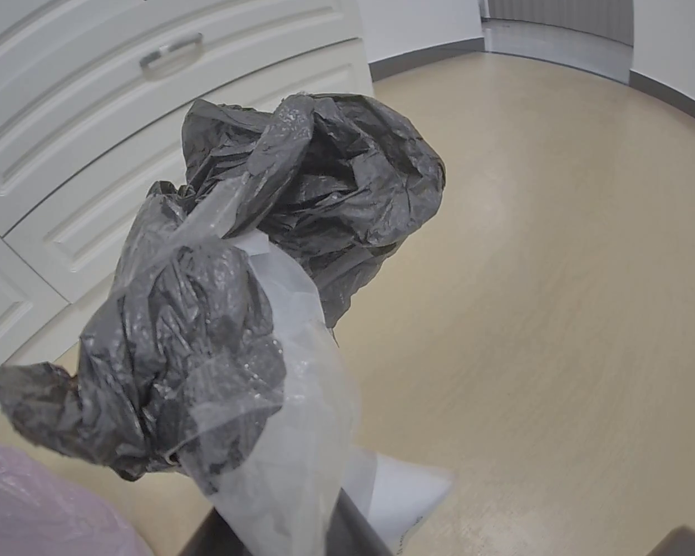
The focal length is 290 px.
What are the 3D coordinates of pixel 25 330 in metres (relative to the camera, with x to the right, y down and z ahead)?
(-0.606, 0.086, 0.323)

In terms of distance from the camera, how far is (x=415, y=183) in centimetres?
8.6

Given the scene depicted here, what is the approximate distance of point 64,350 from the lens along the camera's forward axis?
1.325 ft

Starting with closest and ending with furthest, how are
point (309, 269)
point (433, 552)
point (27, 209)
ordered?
point (309, 269) < point (433, 552) < point (27, 209)

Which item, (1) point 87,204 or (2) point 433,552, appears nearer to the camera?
(2) point 433,552

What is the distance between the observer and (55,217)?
311mm

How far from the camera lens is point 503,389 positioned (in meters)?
0.29

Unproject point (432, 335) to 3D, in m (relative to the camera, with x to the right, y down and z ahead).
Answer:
(0.102, 0.067, 0.342)

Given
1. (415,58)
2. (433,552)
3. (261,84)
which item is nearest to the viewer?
(433,552)

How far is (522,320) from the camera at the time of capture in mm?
338

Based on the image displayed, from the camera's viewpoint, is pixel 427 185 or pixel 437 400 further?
pixel 437 400

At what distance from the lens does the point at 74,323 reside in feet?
1.32

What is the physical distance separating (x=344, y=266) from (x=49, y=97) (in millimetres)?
507

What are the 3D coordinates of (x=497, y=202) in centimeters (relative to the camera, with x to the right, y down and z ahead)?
(27.1, -13.5, 50.2)

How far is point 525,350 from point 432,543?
0.23 metres

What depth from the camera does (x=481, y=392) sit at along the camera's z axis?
288 mm

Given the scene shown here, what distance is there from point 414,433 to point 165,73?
592 mm

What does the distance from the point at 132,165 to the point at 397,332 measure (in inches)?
18.88

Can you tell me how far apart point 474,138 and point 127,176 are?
774 millimetres

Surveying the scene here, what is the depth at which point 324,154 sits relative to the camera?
0.278 ft

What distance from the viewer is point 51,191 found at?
291 millimetres

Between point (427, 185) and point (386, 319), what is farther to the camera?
point (386, 319)

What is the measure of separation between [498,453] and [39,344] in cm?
77.6
